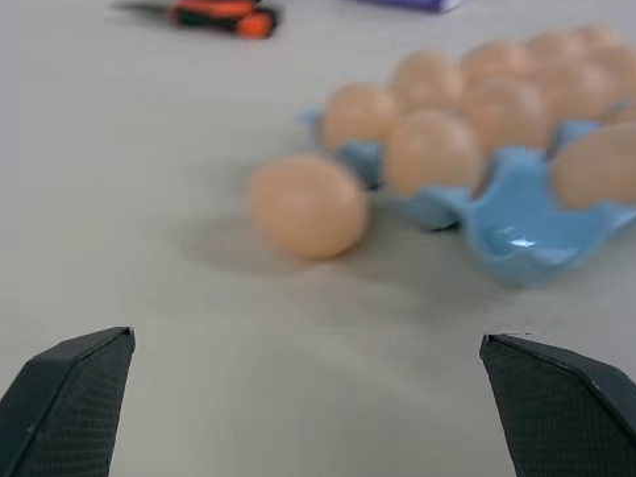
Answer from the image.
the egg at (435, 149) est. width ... 3.9 cm
